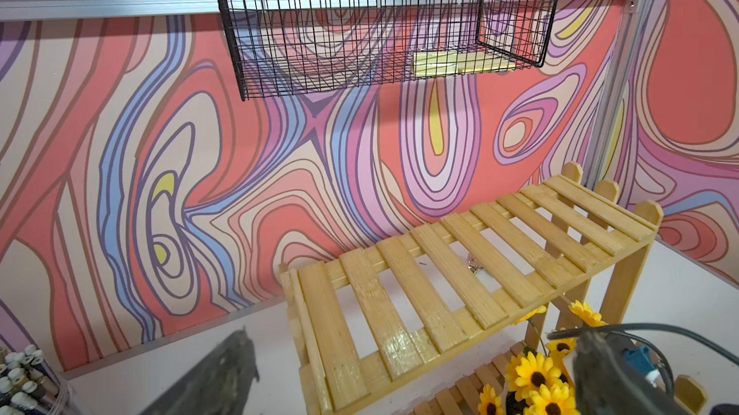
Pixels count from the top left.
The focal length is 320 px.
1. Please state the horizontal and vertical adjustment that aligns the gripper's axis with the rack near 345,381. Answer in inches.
1.3 inches left / 3.2 inches down.
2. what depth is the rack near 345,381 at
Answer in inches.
6.6 inches.
